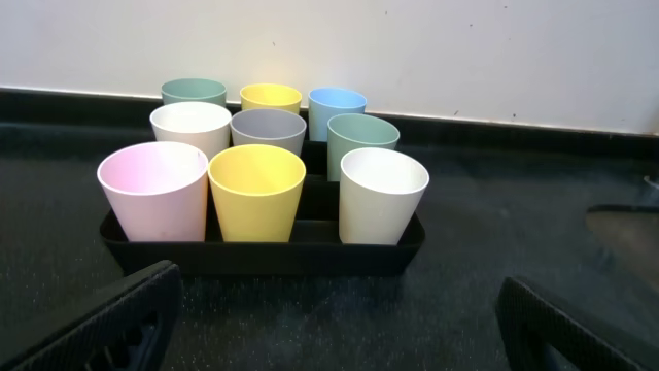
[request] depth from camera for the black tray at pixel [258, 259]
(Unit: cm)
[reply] about 26.1 centimetres
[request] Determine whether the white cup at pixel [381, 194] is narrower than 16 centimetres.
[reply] yes
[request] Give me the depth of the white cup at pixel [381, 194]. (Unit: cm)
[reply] about 24.8 centimetres
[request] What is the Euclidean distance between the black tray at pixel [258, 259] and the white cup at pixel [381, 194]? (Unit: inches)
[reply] about 4.2 inches
